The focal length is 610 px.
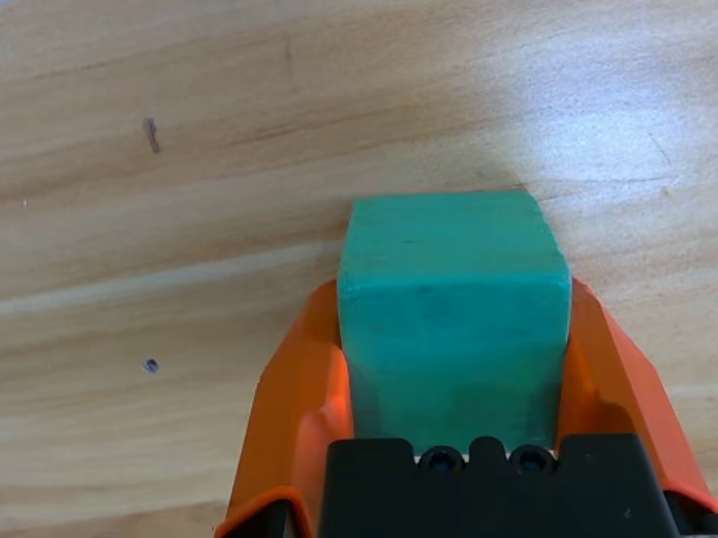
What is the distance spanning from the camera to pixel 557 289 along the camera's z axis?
0.328 ft

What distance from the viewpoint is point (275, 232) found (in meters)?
0.145

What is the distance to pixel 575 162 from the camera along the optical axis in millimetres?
131

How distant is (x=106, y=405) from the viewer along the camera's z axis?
174mm

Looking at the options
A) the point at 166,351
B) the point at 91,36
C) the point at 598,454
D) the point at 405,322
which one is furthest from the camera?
the point at 166,351

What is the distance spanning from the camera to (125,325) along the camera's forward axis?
0.161 m

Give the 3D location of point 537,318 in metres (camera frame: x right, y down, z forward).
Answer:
(0.031, 0.009, 0.103)

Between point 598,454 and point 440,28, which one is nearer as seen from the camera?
point 598,454

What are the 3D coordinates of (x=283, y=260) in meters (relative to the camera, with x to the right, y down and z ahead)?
(-0.018, -0.002, 0.148)

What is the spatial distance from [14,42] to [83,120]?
0.019 meters

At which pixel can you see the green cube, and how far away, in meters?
(448, 308), 0.103 meters

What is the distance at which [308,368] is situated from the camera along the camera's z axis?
0.106m

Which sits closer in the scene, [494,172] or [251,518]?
[251,518]

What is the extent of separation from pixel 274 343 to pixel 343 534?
9.5cm

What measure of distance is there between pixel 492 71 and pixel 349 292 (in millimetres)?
58

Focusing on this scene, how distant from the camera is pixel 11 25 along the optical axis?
0.128 m

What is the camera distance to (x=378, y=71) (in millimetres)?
126

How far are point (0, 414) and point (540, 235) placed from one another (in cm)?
15.8
